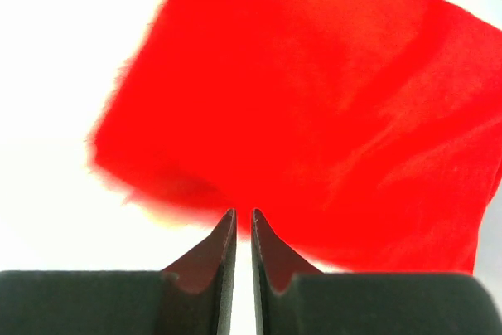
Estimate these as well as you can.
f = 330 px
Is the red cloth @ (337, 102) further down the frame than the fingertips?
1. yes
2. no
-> 2
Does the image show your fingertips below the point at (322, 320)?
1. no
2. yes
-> 1
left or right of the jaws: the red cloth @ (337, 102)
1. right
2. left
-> 1
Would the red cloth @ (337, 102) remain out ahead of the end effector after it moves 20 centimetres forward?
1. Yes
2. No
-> 2
